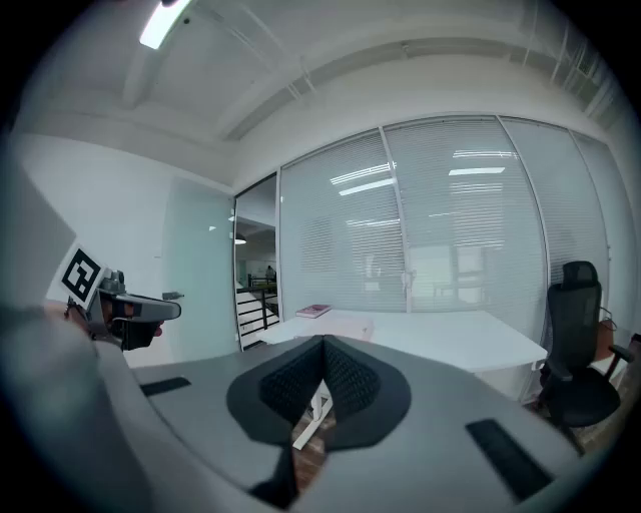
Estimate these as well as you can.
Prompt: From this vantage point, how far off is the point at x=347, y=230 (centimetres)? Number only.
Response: 113.2

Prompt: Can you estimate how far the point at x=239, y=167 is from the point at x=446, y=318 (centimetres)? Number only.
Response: 287.2

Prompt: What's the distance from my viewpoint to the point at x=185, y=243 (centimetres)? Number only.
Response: 137.9

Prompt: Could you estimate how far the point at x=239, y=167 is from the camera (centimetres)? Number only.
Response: 193.5

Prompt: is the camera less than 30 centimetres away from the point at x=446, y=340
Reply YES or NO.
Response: NO

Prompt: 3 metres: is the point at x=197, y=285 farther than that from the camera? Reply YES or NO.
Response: NO

